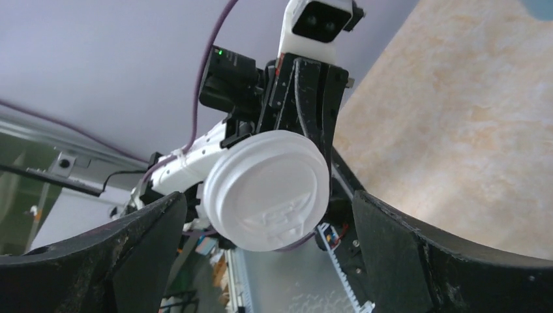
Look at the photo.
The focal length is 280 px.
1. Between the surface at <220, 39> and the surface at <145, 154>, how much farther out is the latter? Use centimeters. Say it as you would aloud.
Twelve centimetres
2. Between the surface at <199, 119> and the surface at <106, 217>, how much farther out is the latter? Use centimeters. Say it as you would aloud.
Two hundred seventy-four centimetres
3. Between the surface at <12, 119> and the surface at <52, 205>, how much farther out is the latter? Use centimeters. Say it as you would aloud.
Two hundred fifty-eight centimetres
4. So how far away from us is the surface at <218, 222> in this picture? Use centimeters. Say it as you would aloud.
Eighteen centimetres
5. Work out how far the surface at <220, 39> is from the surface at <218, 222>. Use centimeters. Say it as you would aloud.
Fifty-nine centimetres
